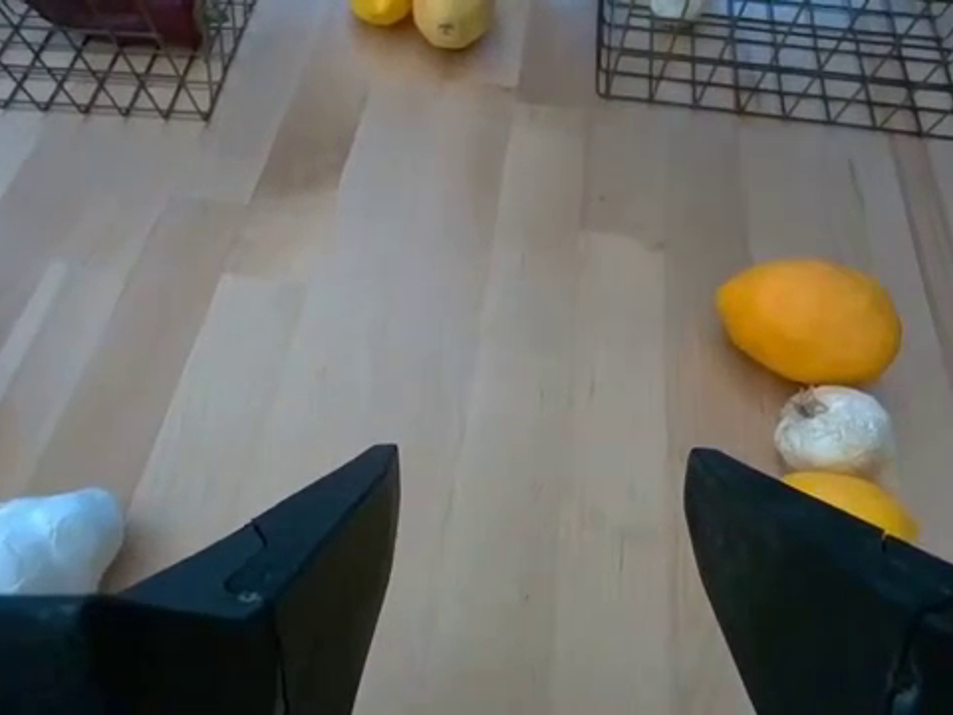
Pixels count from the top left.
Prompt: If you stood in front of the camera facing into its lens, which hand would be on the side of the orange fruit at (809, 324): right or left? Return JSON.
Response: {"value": "left"}

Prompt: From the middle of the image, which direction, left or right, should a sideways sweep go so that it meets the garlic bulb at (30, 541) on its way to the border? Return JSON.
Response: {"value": "left"}

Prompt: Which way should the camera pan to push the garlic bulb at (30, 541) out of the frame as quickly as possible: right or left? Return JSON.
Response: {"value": "right"}

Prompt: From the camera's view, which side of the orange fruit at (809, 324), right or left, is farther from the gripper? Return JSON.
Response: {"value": "right"}

